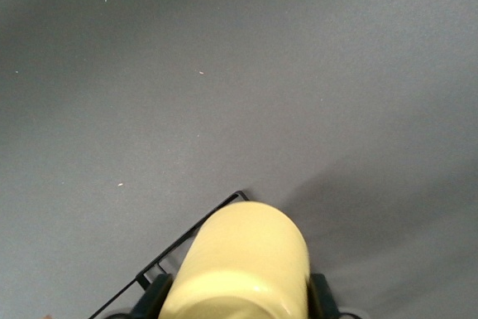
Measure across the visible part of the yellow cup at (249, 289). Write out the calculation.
Physical span ≈ 5.7 cm
Opposite edges: (170, 289), (307, 289)
Span in the image = 307 − 170 = 137 px
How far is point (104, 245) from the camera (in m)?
0.313
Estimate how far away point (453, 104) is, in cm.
25.9
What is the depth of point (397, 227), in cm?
27.5
